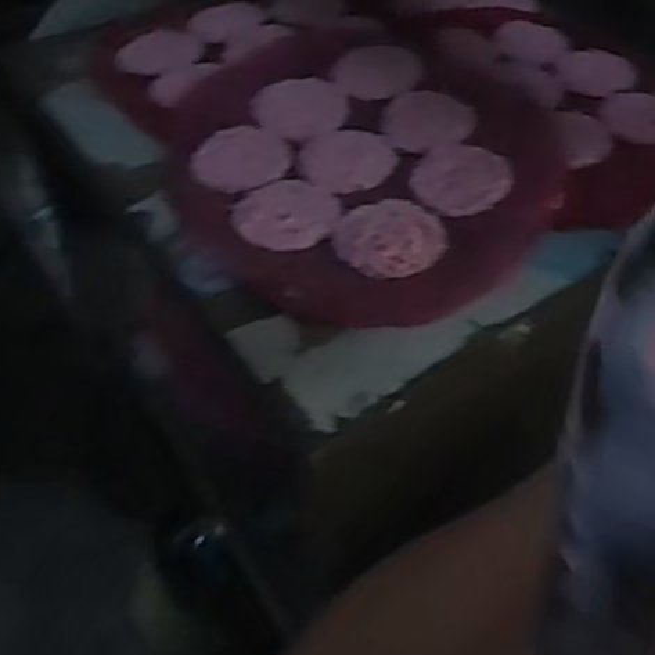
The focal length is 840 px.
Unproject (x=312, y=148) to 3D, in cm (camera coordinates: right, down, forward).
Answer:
(-1.3, -15.8, 72.9)

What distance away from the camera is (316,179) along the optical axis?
70.5 cm

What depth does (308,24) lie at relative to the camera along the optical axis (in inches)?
33.99

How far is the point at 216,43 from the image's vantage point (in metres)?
0.849

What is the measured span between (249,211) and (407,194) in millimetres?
125

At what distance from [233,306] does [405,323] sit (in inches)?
4.67

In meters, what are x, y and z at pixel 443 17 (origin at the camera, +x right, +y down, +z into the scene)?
(0.125, -0.338, 0.862)

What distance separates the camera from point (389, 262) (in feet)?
2.051

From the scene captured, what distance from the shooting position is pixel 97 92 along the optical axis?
830 millimetres

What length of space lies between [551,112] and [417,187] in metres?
0.145

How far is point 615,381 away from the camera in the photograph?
204 mm

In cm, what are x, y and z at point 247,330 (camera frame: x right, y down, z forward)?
(-5.1, -0.2, 58.6)

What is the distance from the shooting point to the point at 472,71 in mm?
763

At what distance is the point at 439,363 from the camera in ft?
1.858

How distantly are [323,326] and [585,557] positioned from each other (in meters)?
0.394

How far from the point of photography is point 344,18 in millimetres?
875
